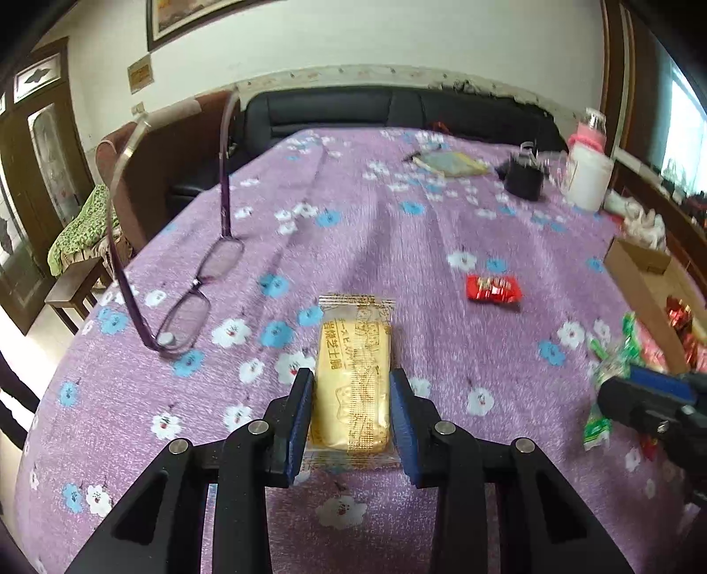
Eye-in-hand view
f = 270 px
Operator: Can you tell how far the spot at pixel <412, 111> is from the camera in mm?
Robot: 1065
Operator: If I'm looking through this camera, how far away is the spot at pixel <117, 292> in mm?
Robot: 185
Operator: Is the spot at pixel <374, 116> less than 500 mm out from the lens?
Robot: no
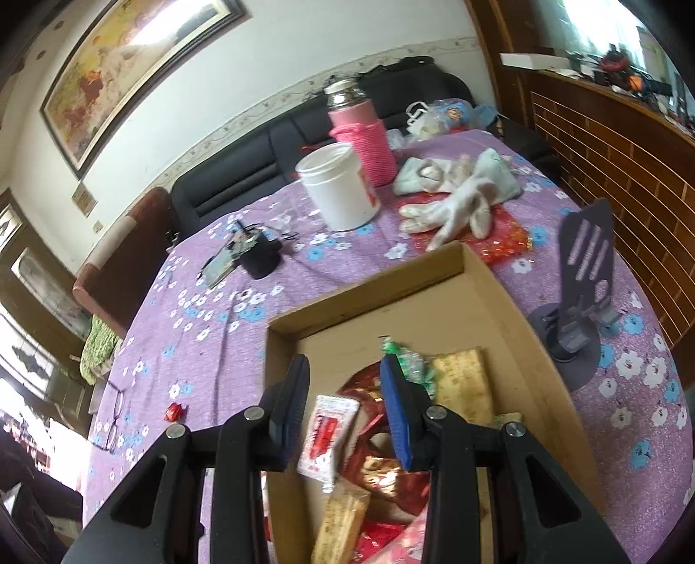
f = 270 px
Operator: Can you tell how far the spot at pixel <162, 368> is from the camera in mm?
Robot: 348
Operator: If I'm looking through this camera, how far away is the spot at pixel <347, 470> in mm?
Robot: 158
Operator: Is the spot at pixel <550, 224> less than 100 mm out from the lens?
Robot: no
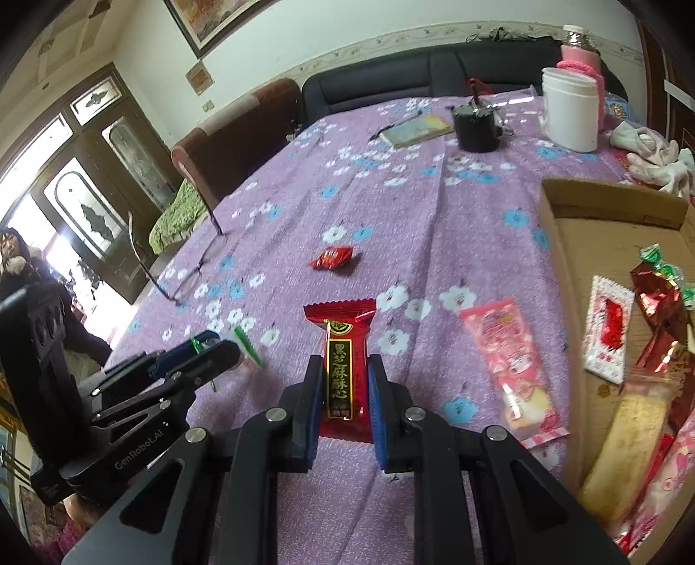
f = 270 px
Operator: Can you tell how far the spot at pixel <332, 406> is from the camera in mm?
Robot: 104
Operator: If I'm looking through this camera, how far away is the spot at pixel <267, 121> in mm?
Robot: 1325
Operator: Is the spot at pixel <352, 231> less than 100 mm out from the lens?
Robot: no
